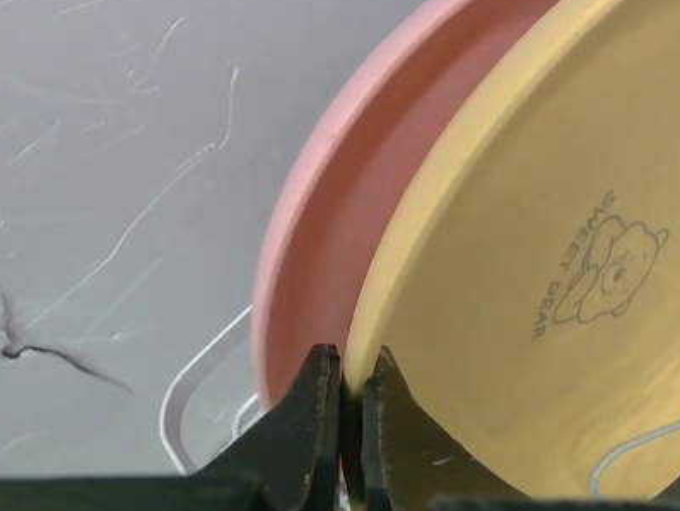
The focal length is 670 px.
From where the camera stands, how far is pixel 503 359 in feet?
0.571

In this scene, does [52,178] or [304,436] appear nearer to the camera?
[304,436]

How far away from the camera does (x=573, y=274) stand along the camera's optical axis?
174 millimetres

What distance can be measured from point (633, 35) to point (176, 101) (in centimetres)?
19.9

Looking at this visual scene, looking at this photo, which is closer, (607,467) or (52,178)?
(607,467)

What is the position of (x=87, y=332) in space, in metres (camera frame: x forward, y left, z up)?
(0.321, 0.121, -0.037)

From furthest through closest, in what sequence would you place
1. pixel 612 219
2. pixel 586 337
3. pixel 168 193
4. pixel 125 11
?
pixel 168 193, pixel 125 11, pixel 586 337, pixel 612 219

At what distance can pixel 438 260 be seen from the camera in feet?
0.457

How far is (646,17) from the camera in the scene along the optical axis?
138 mm

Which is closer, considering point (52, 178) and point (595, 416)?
point (595, 416)

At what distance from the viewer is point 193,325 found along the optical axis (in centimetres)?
35.8

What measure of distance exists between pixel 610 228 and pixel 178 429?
29.6 centimetres

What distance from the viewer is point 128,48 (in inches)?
10.39

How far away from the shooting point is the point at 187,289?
34.3 centimetres

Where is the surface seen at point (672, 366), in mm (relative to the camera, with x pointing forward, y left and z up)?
(217, -110, -37)

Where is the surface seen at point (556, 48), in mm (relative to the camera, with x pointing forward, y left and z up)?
(108, -35, 33)

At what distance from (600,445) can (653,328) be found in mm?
41

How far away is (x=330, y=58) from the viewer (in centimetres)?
32.3

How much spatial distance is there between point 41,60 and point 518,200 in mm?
189

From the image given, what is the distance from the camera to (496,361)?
17.2cm

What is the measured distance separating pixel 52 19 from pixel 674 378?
25.0 centimetres

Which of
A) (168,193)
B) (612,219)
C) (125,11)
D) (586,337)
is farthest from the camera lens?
(168,193)

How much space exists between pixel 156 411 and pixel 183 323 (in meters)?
0.059
